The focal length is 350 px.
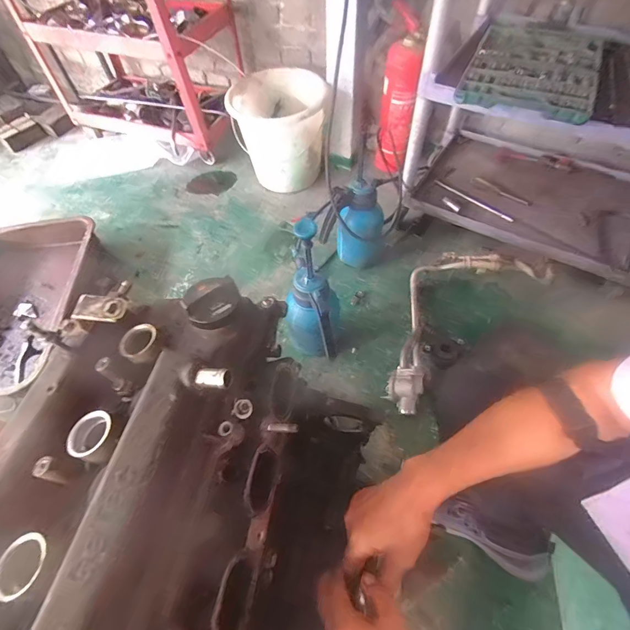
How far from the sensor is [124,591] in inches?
8.93

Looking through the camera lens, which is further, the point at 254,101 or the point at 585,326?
the point at 254,101

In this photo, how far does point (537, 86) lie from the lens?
0.756m

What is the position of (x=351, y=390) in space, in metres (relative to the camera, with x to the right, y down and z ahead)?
(0.095, 0.196, 0.906)

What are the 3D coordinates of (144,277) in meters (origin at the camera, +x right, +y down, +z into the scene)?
(-0.528, -0.115, 1.086)

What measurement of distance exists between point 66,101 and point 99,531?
183.0 cm

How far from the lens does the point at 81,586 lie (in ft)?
0.701

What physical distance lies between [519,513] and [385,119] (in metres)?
1.156

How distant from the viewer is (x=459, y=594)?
0.664 m

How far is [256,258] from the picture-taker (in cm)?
116.1

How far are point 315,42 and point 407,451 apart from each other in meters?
1.354

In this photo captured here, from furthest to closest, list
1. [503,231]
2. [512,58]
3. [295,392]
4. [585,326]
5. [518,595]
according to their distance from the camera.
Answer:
[585,326] > [503,231] > [512,58] > [518,595] > [295,392]

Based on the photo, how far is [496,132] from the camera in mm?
1226

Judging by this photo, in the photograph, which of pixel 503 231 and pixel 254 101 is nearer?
pixel 503 231

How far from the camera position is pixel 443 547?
2.333ft

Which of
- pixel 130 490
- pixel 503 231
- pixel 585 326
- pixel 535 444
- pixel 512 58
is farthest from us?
pixel 585 326

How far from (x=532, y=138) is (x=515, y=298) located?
1.888 ft

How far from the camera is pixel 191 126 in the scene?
1.259 metres

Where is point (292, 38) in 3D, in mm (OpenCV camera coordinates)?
(-81, -980, 1243)

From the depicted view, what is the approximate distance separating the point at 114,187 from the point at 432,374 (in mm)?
1325

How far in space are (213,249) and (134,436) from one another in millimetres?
993

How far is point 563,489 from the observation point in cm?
52.1
